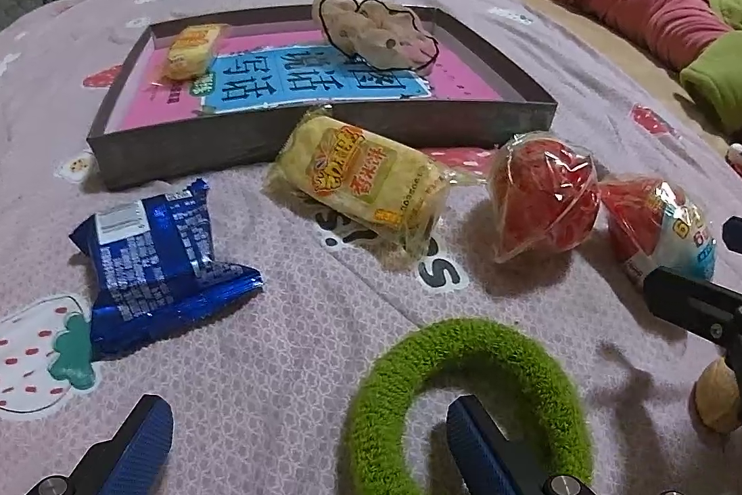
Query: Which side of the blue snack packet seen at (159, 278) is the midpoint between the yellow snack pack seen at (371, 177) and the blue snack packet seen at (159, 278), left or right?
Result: right
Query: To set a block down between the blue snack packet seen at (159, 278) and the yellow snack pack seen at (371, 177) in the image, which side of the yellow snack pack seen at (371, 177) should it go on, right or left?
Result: left
